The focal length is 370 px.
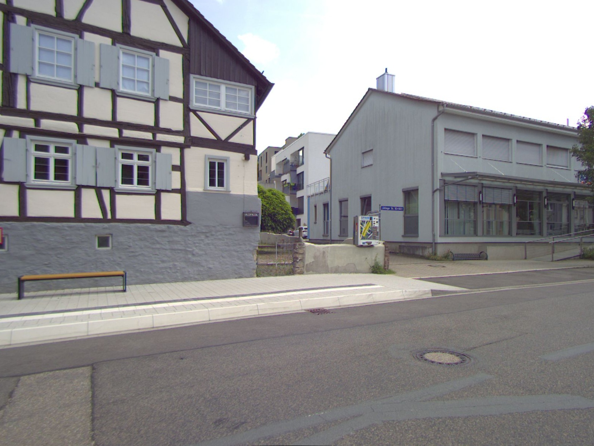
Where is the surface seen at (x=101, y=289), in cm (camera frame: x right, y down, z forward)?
(-493, 160, 916)

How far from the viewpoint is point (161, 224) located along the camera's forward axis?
10.3m

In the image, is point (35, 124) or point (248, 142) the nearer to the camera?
point (35, 124)

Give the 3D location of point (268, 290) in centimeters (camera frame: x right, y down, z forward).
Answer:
(-68, 157, 887)

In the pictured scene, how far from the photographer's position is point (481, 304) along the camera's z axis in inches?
319

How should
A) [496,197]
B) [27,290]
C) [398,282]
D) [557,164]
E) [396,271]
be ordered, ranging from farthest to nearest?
1. [557,164]
2. [496,197]
3. [396,271]
4. [398,282]
5. [27,290]

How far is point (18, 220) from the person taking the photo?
8.56 m

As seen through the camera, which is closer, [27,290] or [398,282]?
[27,290]

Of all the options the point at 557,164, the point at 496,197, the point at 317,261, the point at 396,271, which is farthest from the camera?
the point at 557,164

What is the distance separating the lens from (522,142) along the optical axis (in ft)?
75.6

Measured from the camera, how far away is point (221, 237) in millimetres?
11062

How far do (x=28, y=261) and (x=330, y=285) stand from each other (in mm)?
7374

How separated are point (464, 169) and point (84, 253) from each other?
663 inches

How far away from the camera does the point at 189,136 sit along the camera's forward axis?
1072cm

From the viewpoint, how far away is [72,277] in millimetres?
8347

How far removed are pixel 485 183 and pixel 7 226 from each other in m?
22.2

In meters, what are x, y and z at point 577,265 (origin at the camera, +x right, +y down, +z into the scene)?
(12.78, 1.89, 16.74)

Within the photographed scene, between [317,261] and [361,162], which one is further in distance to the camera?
[361,162]

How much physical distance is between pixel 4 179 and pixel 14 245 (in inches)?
58.4

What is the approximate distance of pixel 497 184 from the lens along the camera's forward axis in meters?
21.8

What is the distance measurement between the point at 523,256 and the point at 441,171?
22.9 feet

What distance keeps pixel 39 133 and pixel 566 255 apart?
25.0 metres

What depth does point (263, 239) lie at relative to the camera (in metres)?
33.9
